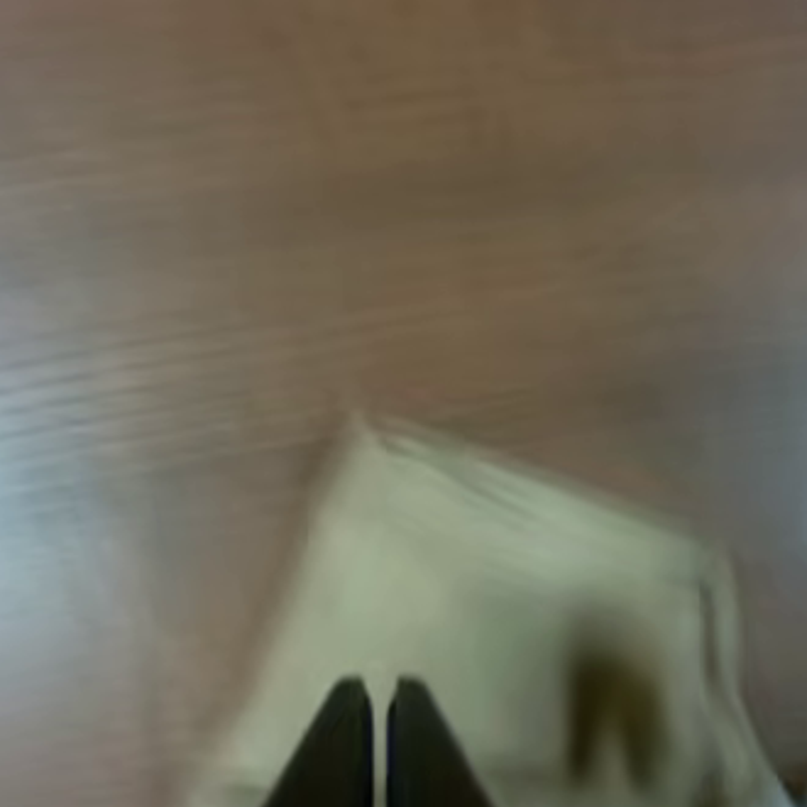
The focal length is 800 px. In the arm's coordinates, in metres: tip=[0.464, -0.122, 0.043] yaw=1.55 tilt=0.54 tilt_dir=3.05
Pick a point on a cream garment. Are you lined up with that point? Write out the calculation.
Cream garment: pixel (475, 563)
Where the gripper would land: (370, 639)
Error right in the picture ≈ 0.020 m
Error up in the picture ≈ 0.014 m
Picture right, in the arm's axes = (cos(yaw), sin(yaw)) = (cos(1.55), sin(1.55)) = (0.021, 1.000)
Picture up, in the arm's axes = (-sin(yaw), cos(yaw)) = (-1.000, 0.021)
Move = error right · picture right + error up · picture up = 0.020 · (0.021, 1.000) + 0.014 · (-1.000, 0.021) = (-0.014, 0.020) m
Target = tip + move = (0.464, -0.122) + (-0.014, 0.020) = (0.450, -0.102) m
Distance to move = √((-0.014)² + 0.020²) = 0.024 m
Lined up (within 0.02 m)? 0.024 ≥ 0.02, so no
